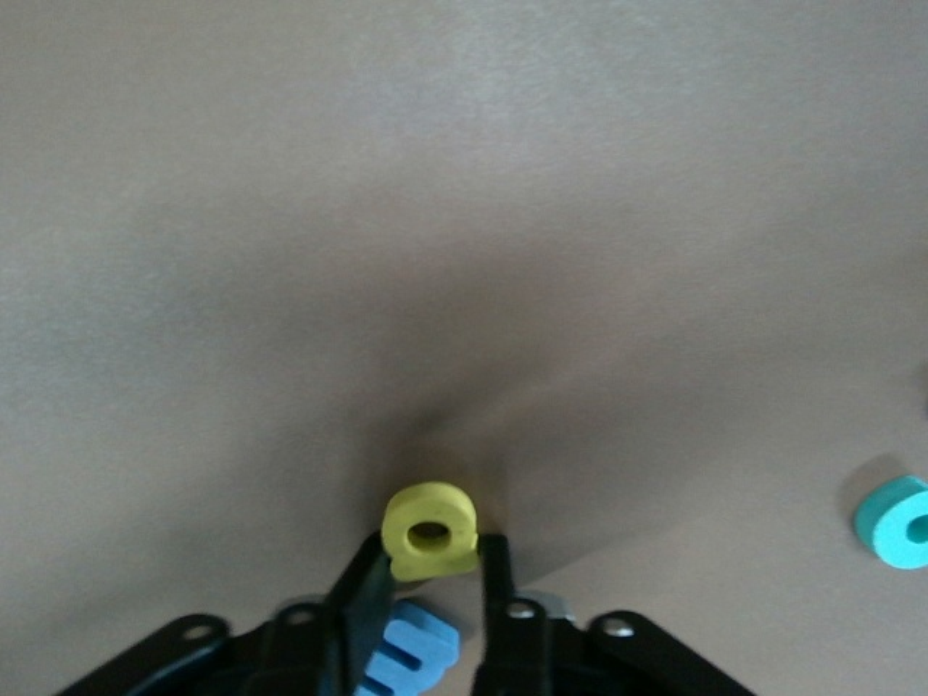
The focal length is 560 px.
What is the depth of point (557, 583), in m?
0.160
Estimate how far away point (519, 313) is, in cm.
13.5
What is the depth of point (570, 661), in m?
0.107
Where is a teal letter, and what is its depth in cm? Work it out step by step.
Position in the image: (899, 521)
Edges: (890, 480), (890, 566)
Size in the image = 566 - 480 = 86 px
Physical size ~ 2.4 cm
Distance from the camera = focal length * physical size / size in the image = 560 * 2.4 / 86 = 15.6 cm
